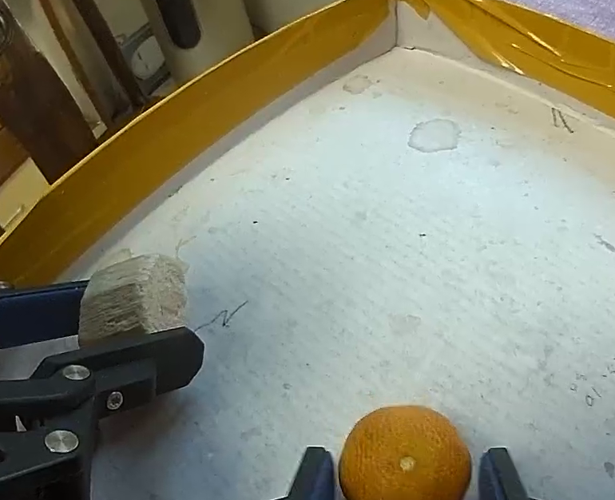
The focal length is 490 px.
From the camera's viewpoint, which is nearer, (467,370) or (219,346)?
(467,370)

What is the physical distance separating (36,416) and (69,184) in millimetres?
111

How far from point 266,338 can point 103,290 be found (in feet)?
0.182

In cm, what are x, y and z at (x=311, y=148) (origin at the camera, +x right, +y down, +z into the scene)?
(0.1, -4.4, 21.3)

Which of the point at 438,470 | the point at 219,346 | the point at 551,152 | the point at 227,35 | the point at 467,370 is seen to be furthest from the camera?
the point at 227,35

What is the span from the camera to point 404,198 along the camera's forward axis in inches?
7.23

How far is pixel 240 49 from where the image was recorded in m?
1.785

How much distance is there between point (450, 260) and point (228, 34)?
5.862 ft

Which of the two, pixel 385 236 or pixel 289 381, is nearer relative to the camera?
pixel 289 381

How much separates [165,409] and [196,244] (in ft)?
0.222

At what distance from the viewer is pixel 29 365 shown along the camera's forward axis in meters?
0.176

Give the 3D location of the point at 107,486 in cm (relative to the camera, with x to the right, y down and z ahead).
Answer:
(-6.9, 7.3, 13.8)

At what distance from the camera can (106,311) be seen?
0.463 feet

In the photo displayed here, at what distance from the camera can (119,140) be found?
18.4cm

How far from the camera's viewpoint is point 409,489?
0.091m

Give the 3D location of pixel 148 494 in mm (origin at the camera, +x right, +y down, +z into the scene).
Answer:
(-53, 72, 134)

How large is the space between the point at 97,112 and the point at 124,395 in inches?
77.49

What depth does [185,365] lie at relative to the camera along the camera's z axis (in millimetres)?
142

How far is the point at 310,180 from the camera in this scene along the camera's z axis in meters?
0.200

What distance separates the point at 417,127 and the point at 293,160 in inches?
2.19

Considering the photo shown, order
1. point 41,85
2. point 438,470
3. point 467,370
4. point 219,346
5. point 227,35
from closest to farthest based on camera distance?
1. point 438,470
2. point 467,370
3. point 219,346
4. point 41,85
5. point 227,35

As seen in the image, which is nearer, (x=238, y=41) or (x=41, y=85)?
(x=41, y=85)

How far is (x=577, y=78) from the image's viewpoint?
18.9cm
